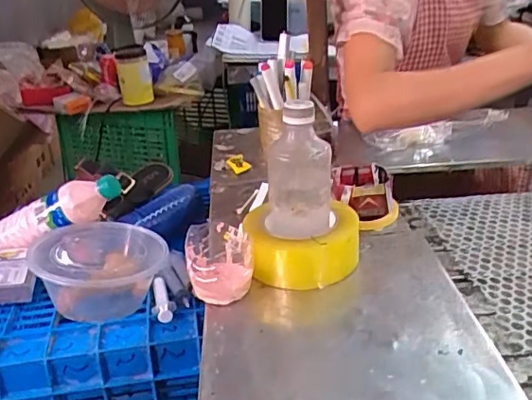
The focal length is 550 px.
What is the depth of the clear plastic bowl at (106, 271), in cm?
72.2
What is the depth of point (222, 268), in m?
0.520
